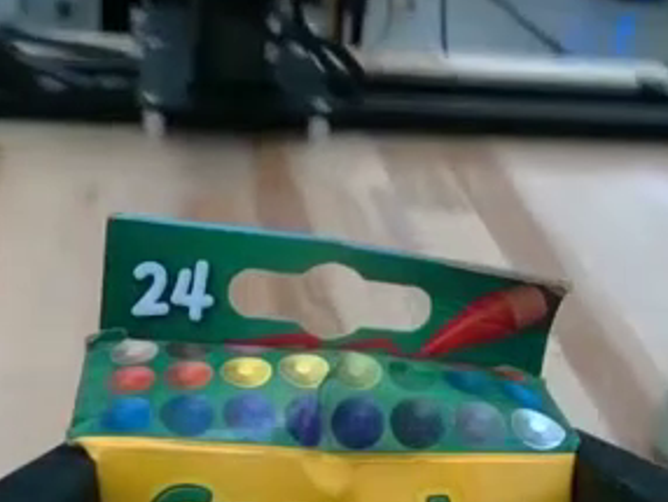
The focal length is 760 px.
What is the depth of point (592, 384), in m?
0.334
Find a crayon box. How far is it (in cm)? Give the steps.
Location: (337, 472)
Edges: (99, 480), (571, 480)
Span in pixels = 571 - 99 = 472 px
True span ≈ 5.9 cm
Distance from the camera = focal length * true span / span in pixels = 760 * 5.9 / 472 = 9.5 cm
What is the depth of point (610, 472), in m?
0.087
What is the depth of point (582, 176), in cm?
49.7
